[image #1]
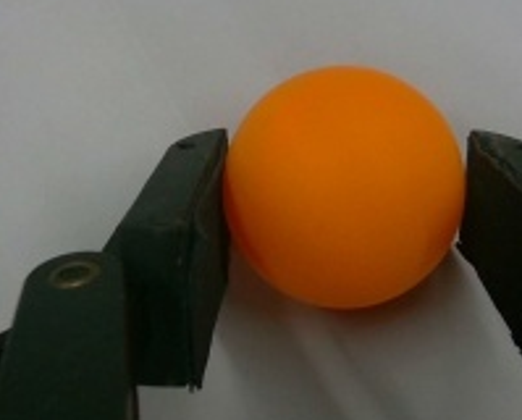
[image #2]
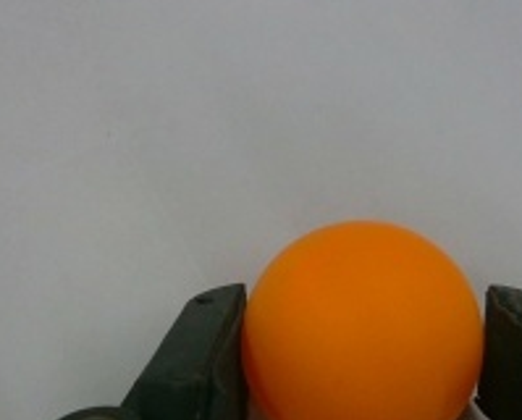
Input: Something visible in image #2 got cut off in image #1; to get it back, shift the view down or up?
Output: Up
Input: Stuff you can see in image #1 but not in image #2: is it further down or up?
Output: Down
